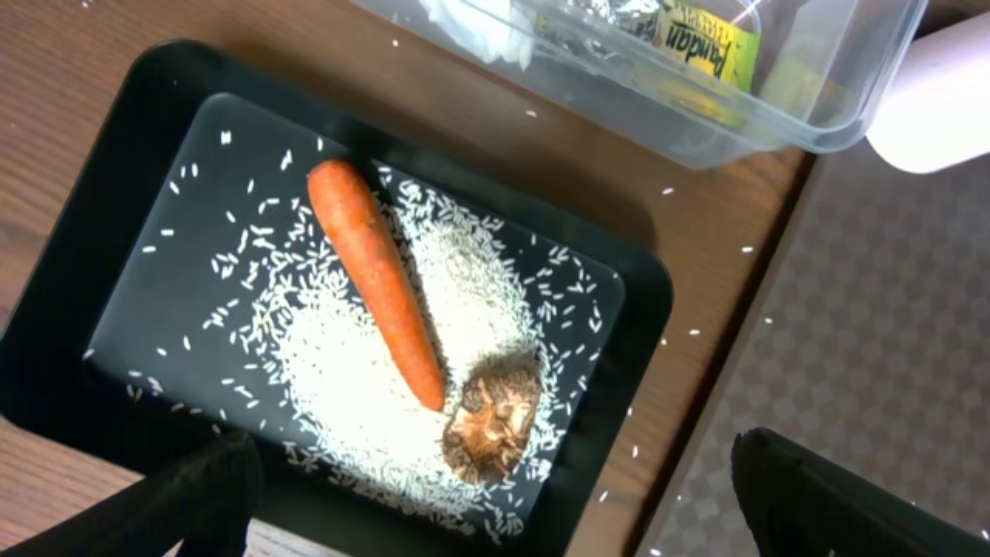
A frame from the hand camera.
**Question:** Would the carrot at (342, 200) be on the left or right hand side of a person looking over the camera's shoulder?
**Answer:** left

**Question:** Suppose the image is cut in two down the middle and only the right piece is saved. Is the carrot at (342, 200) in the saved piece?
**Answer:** no

